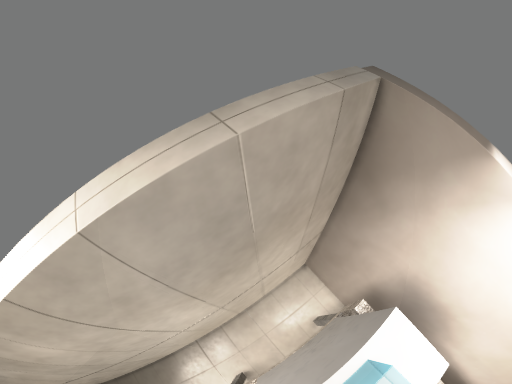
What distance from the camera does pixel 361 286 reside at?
4.017 feet

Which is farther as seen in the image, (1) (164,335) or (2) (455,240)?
(1) (164,335)

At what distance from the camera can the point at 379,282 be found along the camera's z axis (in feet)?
3.337

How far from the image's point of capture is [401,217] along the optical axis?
0.693 m

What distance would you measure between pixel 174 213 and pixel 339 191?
2.715ft

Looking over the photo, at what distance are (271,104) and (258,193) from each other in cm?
20.4

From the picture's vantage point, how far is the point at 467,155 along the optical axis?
349 mm

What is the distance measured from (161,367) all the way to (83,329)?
169.5cm

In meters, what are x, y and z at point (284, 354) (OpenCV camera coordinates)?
(0.261, 1.487, 1.427)

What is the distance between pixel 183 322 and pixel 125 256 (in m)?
0.767

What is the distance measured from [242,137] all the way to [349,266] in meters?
1.293

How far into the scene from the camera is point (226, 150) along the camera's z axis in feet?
1.053

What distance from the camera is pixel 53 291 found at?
224mm

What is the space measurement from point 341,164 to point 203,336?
1901 millimetres

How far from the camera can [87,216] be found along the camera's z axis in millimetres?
233

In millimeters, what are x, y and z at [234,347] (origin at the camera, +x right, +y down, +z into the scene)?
(-200, 1445, 1492)

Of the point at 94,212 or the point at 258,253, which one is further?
the point at 258,253

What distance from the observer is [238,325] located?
5.335 ft

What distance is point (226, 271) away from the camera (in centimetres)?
68.7

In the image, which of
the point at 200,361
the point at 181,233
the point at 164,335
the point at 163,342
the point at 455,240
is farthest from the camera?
the point at 200,361

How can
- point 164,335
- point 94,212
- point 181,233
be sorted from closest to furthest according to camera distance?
point 94,212 < point 181,233 < point 164,335

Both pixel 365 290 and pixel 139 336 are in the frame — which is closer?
pixel 139 336

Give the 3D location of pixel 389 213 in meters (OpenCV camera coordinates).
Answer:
(0.579, 0.093, 0.746)
